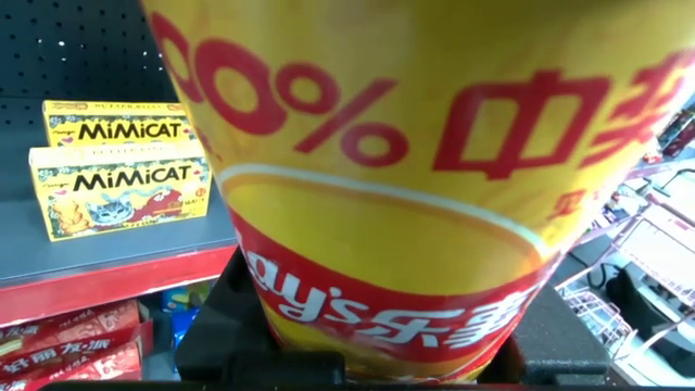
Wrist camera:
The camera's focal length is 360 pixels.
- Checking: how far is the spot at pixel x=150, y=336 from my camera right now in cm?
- 67.7 cm
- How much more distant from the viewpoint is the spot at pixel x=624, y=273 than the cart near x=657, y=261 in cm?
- 63.4 cm
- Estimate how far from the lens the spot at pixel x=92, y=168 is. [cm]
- 36.9 cm
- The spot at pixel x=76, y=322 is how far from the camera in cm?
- 61.4 cm
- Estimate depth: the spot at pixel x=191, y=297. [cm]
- 78.3 cm
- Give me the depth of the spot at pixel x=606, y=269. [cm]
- 193.0 cm
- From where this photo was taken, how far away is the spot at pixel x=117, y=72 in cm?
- 53.2 cm
